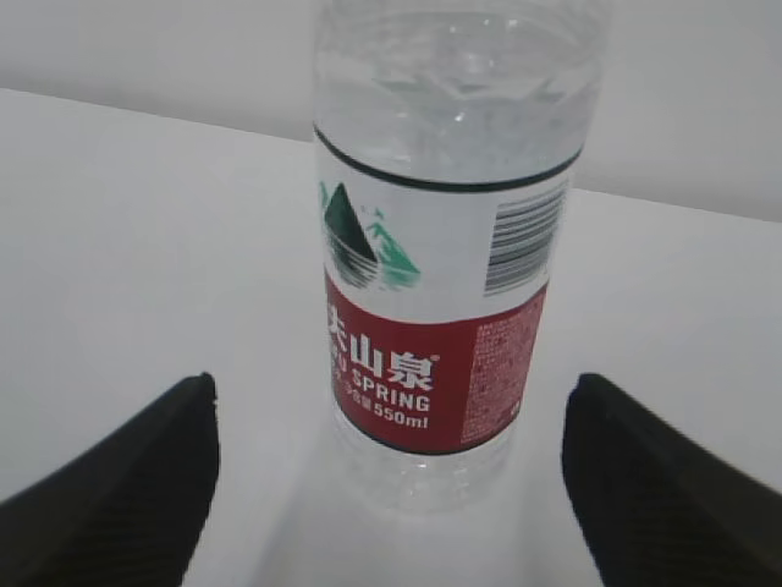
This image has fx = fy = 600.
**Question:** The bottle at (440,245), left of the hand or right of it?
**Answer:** right

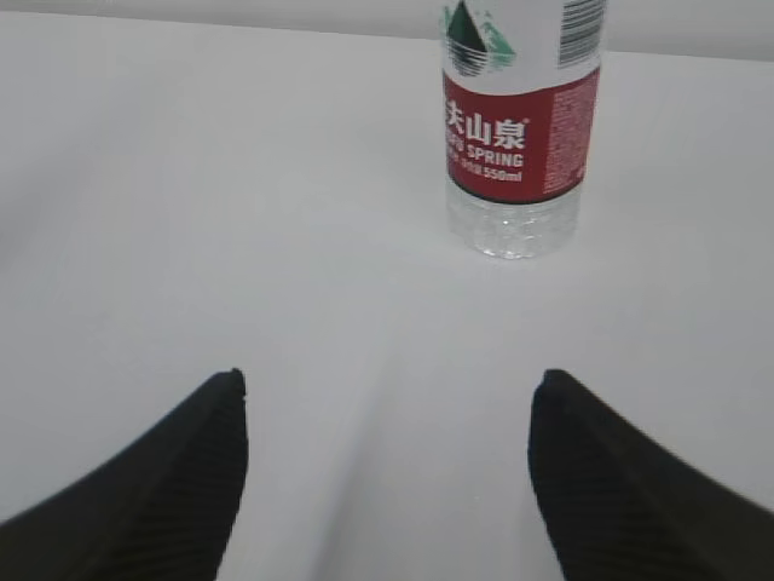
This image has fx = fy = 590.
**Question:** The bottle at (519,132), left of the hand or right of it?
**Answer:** right

